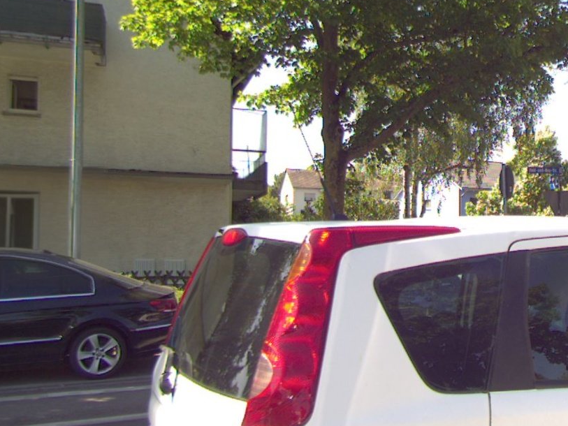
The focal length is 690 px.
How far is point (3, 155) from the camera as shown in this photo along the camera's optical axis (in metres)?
18.2

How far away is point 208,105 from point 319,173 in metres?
6.72

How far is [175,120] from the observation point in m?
19.0

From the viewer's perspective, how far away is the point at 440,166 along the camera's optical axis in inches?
824

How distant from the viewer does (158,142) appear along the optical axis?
18.9 metres

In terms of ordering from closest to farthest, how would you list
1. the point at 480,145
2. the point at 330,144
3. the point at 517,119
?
1. the point at 330,144
2. the point at 480,145
3. the point at 517,119

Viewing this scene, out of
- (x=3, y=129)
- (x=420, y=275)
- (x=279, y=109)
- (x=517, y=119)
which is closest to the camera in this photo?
(x=420, y=275)

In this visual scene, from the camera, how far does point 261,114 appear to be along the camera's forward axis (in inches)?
812

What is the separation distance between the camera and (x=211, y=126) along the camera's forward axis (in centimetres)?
1914

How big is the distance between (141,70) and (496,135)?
34.1 feet

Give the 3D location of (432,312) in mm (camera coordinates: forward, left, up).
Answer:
(3189, -700, -454)

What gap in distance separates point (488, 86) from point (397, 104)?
2.31 metres

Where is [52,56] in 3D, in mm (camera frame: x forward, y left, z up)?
(18492, 5481, 3659)

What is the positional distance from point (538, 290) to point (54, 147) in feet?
57.2

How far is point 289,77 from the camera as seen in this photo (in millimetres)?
15344

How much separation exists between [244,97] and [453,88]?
614cm

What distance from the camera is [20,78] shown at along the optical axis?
20525 millimetres

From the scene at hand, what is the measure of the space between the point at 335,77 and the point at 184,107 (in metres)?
6.71

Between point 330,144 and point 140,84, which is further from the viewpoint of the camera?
point 140,84

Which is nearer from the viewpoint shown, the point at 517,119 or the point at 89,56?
the point at 89,56

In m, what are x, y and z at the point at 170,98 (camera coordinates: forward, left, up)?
(18.99, 2.82, 2.83)

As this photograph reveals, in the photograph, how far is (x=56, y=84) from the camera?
1850 cm

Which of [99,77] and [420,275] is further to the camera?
[99,77]
